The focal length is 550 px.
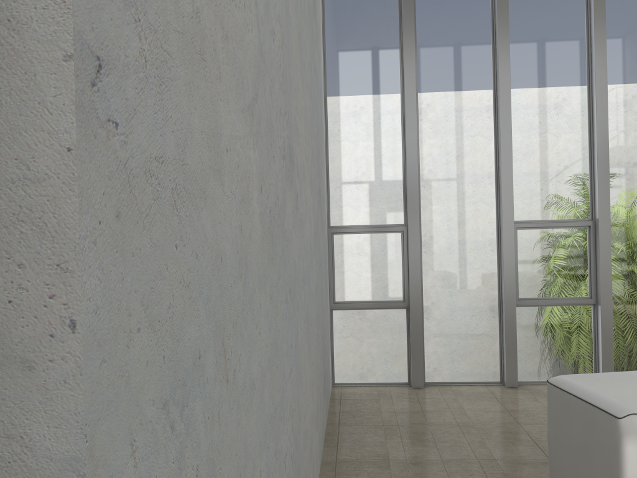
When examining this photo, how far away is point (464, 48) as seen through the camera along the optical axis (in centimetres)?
551

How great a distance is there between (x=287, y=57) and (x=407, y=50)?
11.3ft

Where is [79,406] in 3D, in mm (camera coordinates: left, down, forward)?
(228, 160, 527)

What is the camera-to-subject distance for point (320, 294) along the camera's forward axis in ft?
13.7

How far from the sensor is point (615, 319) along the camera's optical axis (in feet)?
17.8

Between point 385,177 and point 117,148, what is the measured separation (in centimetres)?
506

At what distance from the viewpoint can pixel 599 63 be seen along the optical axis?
17.4 feet

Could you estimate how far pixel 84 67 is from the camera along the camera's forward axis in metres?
0.55

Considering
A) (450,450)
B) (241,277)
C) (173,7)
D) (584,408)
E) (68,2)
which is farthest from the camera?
(450,450)

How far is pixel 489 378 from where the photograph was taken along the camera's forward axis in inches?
217

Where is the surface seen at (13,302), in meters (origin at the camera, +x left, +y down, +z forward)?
(0.29, 0.06, 0.53)

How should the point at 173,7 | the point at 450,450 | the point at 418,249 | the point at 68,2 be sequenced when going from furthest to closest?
the point at 418,249 → the point at 450,450 → the point at 173,7 → the point at 68,2

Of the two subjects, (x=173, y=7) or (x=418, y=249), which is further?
(x=418, y=249)

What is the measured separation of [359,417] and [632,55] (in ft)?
14.3

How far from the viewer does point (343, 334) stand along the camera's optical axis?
18.4 feet

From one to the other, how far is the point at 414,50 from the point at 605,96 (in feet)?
6.19

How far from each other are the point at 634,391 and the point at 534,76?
3.47 m

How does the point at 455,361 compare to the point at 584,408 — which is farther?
the point at 455,361

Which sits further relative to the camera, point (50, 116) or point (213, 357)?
point (213, 357)

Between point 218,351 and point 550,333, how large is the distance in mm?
5145

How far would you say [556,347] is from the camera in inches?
216

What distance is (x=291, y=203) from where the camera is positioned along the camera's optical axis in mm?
2351

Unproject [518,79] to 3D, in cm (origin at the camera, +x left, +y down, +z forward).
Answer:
(-199, -158, 548)
